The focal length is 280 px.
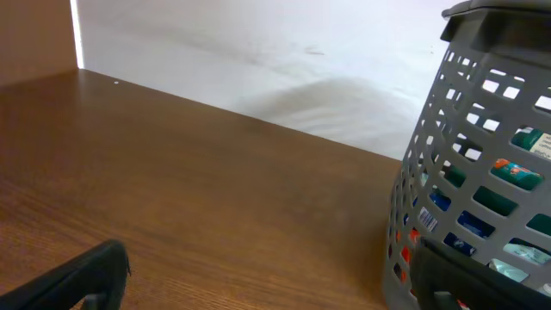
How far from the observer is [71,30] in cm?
59.9

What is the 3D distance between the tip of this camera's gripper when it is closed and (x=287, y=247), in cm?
24.7

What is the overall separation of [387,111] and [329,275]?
1.289 ft

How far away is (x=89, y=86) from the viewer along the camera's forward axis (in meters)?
0.58

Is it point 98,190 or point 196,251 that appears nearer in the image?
point 196,251

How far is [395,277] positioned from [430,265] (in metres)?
0.23

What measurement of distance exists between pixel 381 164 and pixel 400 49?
0.23 metres

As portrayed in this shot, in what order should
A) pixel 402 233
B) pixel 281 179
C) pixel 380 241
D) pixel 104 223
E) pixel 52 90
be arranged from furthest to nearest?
pixel 52 90, pixel 281 179, pixel 380 241, pixel 104 223, pixel 402 233

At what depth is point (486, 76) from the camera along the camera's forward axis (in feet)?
0.62

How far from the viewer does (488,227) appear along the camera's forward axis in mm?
200

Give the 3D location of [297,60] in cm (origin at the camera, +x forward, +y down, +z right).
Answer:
(56.7, -19.2, 4.3)

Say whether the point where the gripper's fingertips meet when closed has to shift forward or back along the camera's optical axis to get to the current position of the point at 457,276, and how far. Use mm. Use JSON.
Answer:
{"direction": "back", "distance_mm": 22}

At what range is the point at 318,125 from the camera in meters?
0.62

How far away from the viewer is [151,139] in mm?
461

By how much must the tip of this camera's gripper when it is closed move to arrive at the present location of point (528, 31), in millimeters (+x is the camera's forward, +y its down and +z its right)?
(60, -103, 142)

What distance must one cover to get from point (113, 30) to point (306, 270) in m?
0.63

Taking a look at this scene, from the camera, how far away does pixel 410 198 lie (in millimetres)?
281

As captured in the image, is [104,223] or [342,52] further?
[342,52]

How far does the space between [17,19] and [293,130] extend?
54.5cm

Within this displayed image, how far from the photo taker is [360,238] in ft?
1.22

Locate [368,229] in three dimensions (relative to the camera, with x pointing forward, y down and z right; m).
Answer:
(0.393, 0.104, 0.129)

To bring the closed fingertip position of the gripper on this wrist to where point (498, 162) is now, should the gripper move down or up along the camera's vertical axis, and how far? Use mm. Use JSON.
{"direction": "up", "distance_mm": 29}

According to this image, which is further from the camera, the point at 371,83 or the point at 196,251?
the point at 371,83

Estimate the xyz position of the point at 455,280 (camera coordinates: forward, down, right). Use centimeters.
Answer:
(7.4, 3.3, 4.8)

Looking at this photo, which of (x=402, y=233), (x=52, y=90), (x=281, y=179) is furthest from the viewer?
(x=52, y=90)

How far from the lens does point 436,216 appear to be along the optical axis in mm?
223

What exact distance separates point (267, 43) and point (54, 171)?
1.369 ft
